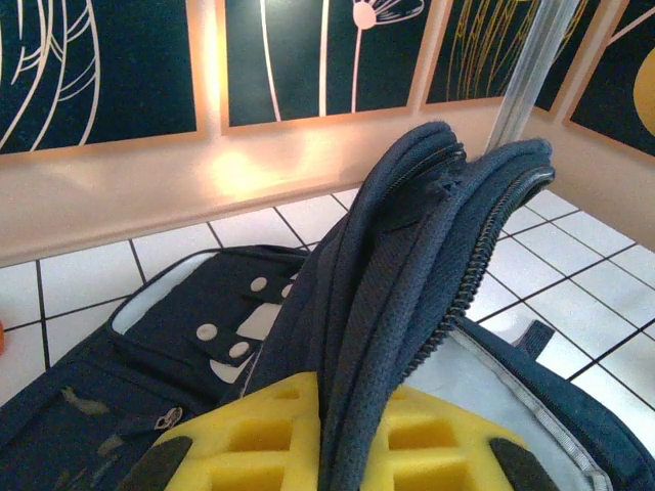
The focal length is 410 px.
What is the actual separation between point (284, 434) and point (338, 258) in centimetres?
3.8

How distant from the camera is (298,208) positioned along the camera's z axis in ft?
1.988

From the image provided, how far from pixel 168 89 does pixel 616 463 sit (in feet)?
1.739

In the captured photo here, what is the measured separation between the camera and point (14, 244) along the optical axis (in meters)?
0.478

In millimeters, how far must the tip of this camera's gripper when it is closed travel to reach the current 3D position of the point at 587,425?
245

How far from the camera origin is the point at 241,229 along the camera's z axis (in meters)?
0.550

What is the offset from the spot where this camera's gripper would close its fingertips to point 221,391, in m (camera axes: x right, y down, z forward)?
(-0.071, 0.062, 0.176)

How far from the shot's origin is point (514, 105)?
79.3 centimetres

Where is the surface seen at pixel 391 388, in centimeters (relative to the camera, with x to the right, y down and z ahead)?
(1.0, 2.2, 6.4)

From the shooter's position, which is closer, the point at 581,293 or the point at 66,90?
the point at 66,90

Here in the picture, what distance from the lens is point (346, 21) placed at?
535mm

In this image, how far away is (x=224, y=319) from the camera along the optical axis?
12.83 inches

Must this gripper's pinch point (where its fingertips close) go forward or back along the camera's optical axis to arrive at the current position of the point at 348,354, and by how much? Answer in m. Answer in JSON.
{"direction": "back", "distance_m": 0.026}

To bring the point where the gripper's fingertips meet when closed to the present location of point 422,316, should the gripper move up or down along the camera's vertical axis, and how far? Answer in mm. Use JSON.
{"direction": "up", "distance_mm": 23}

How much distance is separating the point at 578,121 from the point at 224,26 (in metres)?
0.631

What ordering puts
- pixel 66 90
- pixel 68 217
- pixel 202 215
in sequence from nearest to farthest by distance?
pixel 66 90 < pixel 68 217 < pixel 202 215

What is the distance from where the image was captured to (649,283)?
560 millimetres

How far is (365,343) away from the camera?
6.5cm

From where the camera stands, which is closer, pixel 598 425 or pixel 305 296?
pixel 305 296

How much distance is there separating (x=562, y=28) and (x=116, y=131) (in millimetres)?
744

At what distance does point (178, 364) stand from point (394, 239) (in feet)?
0.838

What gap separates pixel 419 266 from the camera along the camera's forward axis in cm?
6.8

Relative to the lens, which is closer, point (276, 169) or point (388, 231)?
point (388, 231)

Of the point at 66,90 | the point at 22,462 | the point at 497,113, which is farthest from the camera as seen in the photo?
the point at 497,113

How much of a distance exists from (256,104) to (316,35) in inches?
4.68

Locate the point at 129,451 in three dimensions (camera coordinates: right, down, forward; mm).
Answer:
(-121, 126, 248)

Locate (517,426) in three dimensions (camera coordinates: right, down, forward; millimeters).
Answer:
(126, 117, 263)
